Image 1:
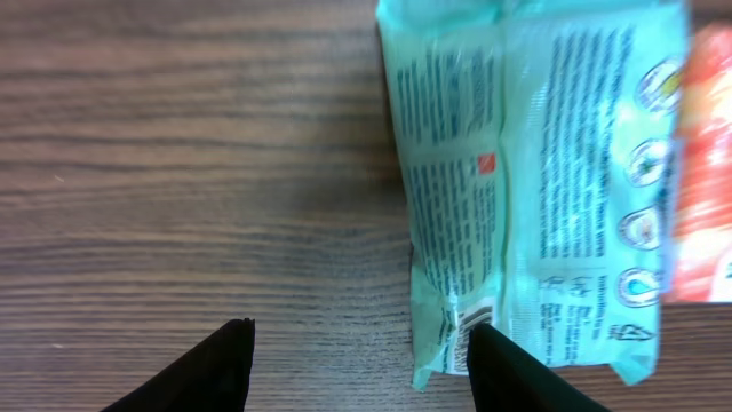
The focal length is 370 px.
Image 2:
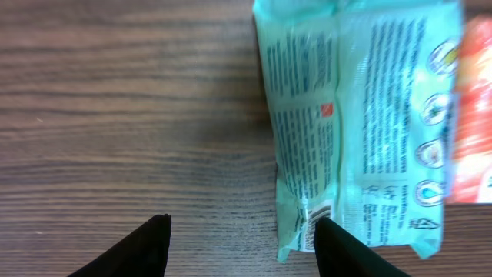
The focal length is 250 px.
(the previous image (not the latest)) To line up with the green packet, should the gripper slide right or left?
Right.
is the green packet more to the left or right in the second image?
Right.
